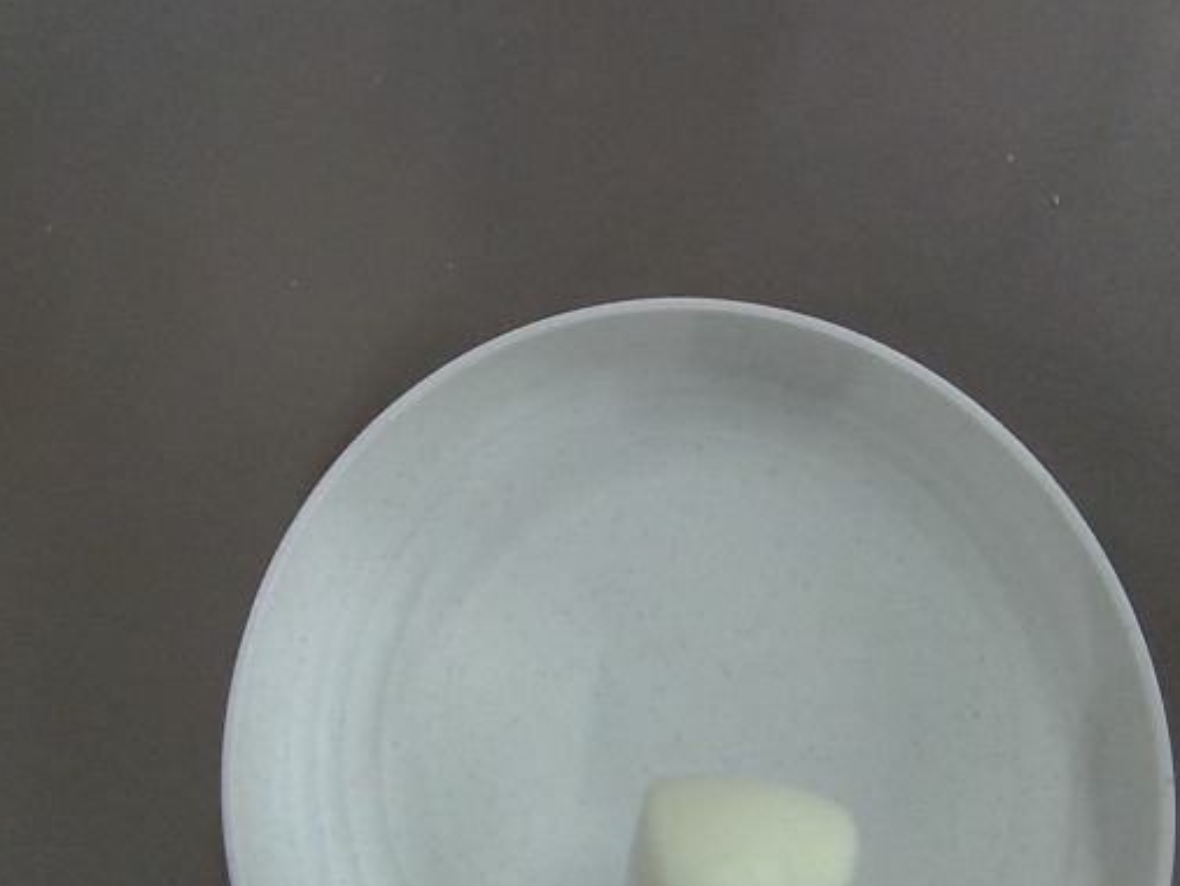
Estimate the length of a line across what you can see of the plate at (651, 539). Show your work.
Real span ≈ 19.2 cm
Edge pixels: (248, 631), (1139, 631)
Span in pixels = 1139 - 248 = 891 px
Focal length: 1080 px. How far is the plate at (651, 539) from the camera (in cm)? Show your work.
Depth = focal length · real span / span in pixels = 1080 · 19.2 / 891 = 23.3 cm
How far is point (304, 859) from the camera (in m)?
0.247
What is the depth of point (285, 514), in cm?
28.0
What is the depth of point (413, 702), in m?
0.258
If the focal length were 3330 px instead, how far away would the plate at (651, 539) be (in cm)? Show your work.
Depth = focal length · real span / span in pixels = 3330 · 19.2 / 891 = 71.8 cm
